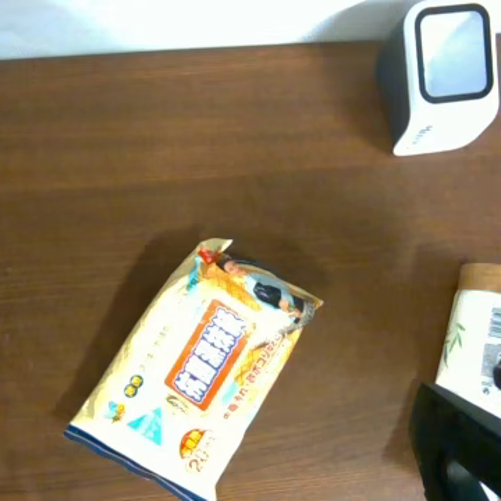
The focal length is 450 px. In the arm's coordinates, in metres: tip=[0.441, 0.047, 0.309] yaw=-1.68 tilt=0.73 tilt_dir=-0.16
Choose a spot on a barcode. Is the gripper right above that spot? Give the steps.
Barcode: at (500, 313)
Spot straight below the gripper: (173, 385)
Error right in the picture: about 0.286 m
Error up in the picture: about 0.063 m
Picture right, in the arm's axes = (cos(yaw), sin(yaw)) = (cos(-1.68), sin(-1.68)) = (-0.109, -0.994)
Picture up, in the arm's axes = (-sin(yaw), cos(yaw)) = (0.994, -0.109)
Move = error right * picture right + error up * picture up = 0.286 * (-0.109, -0.994) + 0.063 * (0.994, -0.109) = (0.031, -0.291) m
Goal = tip + move = (0.441, 0.047) + (0.031, -0.291) = (0.472, -0.244) m
Distance to move = sqrt(0.031^2 + (-0.291)^2) = 0.293 m
Lined up (within 0.02 m)? 0.293 >= 0.02, so no
